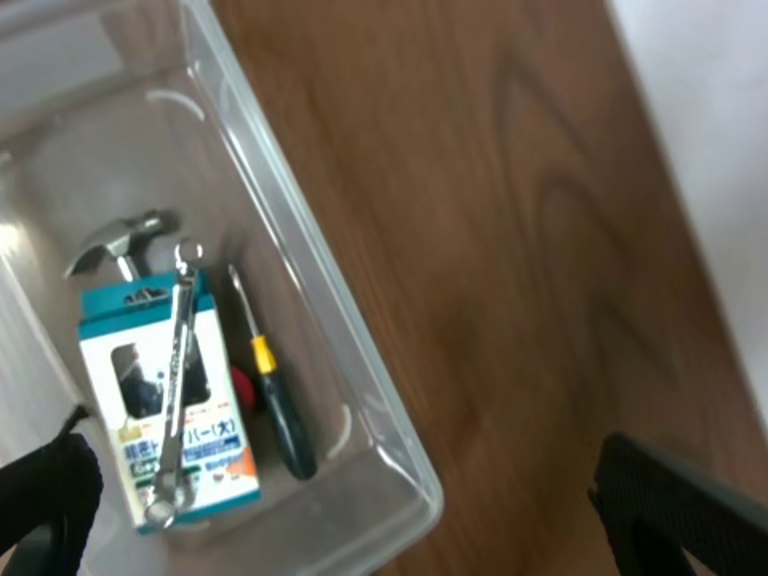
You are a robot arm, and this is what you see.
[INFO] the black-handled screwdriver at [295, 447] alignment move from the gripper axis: left: 33 mm and down: 168 mm
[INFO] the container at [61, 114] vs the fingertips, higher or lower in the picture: higher
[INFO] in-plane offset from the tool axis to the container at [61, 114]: left: 180 mm and up: 34 mm
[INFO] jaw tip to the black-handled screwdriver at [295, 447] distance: 260 mm
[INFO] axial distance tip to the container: 270 mm
